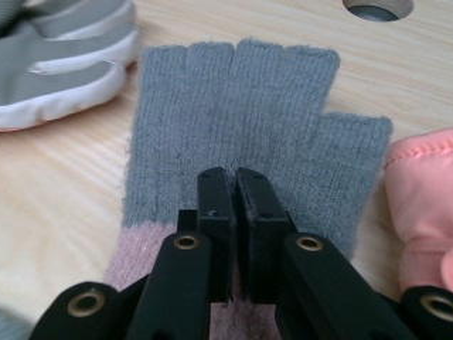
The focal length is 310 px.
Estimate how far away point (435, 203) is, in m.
0.11
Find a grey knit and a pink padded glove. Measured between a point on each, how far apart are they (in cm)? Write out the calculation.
Grey knit: pixel (231, 104), depth ≈ 13.4 cm
Pink padded glove: pixel (442, 174), depth ≈ 11.7 cm
Offset in the image plane ≈ 8.5 cm
Depth offset = 13.4 − 11.7 = 1.7 cm
Straight-line distance = √(offset in the image plane² + depth offset²) = √(8.5² + 1.7²) = 8.7 cm
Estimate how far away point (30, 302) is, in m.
0.14
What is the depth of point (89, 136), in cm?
18.8
